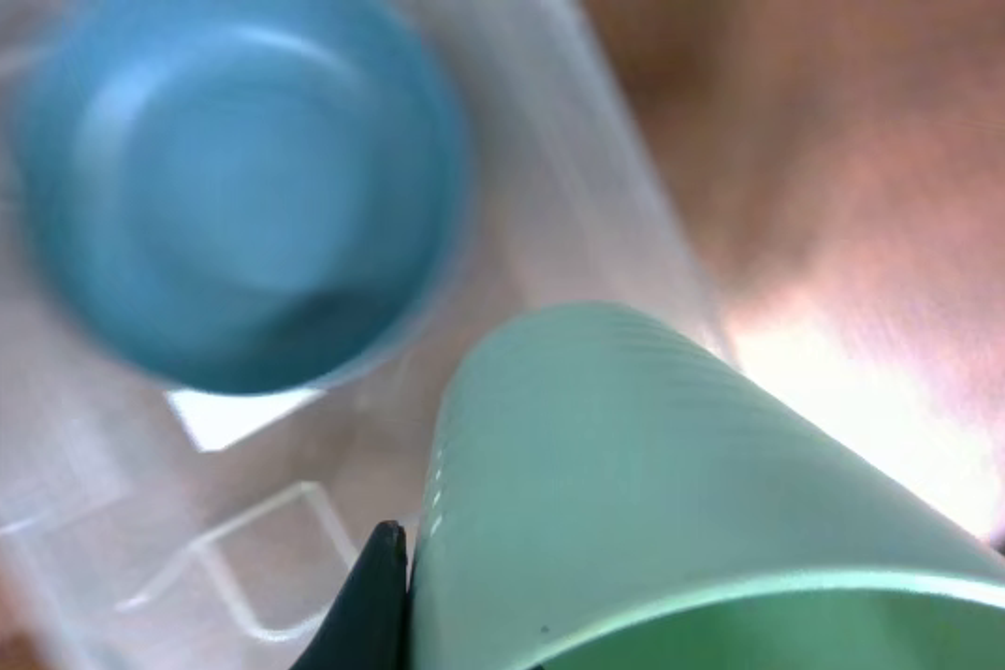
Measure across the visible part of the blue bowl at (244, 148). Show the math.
Actual size ≈ 20.4 cm
Edges: (23, 197), (466, 197)
Size in pixels = 466 - 23 = 443 px
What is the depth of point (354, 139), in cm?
31.7
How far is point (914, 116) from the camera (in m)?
0.41
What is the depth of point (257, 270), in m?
0.32
